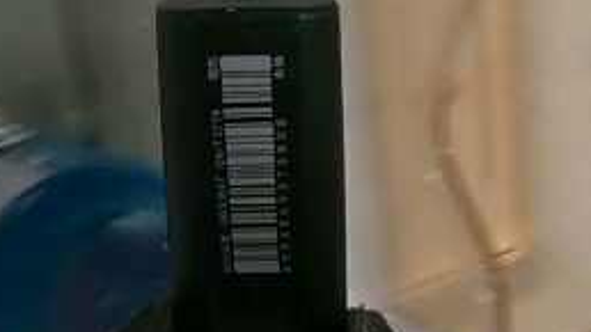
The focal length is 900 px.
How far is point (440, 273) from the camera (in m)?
0.34
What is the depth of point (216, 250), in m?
0.13
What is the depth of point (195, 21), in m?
0.12
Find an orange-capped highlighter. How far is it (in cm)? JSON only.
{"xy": [246, 56], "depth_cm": 12.1}
